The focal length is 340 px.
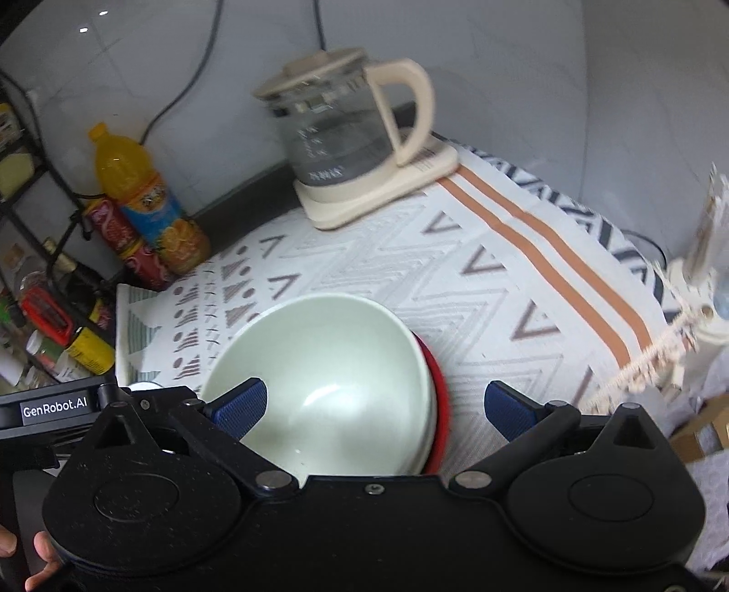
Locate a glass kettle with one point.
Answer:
(337, 132)

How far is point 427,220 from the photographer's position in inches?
15.45

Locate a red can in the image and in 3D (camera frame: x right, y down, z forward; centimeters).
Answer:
(122,241), at (-39.5, -9.5, 41.8)

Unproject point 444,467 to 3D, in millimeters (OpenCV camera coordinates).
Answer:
(52, 124, 230)

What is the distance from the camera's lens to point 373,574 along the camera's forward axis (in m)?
0.036

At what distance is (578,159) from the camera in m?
0.824

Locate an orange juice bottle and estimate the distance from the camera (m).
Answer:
(141, 201), 0.375 m

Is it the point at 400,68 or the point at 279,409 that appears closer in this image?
the point at 279,409

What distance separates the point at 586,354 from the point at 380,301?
20.2 centimetres

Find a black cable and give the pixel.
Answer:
(182,94)

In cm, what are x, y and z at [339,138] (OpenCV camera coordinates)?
(-4.1, -18.8, 35.7)

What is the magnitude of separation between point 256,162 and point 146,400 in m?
0.495

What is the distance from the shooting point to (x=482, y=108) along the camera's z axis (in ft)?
1.992

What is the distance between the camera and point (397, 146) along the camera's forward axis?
0.408 metres

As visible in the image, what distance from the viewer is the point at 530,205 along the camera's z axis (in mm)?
360

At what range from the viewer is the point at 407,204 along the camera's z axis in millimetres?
420

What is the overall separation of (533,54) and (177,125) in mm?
728

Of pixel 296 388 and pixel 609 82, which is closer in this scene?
pixel 296 388

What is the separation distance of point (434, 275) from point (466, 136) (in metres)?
0.464

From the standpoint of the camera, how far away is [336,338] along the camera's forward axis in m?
0.227

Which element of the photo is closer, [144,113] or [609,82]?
[144,113]
